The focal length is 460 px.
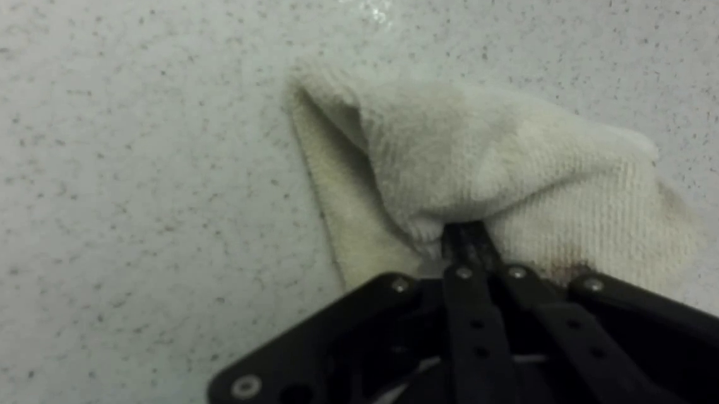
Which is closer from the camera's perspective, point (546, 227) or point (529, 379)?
point (529, 379)

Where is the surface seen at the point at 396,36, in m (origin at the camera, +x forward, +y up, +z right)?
(0.158, 0.057, 0.013)

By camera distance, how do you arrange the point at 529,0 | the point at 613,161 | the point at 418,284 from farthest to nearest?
1. the point at 529,0
2. the point at 613,161
3. the point at 418,284

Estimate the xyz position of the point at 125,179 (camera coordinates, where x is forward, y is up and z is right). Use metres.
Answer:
(0.142, 0.007, -0.070)

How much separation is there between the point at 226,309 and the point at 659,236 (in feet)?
0.48

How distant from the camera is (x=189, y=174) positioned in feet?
0.48

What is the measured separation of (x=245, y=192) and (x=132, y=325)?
5.5 cm

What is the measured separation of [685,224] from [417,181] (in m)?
0.09

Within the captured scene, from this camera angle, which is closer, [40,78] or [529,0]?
[40,78]

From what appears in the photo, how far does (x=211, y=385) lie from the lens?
0.09m

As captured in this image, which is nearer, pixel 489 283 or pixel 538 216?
pixel 489 283

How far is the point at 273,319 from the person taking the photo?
16.5 cm

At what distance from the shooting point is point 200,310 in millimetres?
157

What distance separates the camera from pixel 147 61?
0.450 ft

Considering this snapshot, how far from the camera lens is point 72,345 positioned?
0.484 ft

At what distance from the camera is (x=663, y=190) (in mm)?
150

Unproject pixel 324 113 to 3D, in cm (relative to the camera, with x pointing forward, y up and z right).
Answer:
(15.1, 2.9, -1.1)

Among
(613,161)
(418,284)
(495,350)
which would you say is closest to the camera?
(495,350)

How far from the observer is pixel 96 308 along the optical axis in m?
0.15

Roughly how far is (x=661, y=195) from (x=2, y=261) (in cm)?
20.4

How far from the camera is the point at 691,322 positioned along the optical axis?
102mm

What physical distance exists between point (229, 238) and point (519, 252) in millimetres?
97

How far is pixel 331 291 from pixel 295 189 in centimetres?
4.0
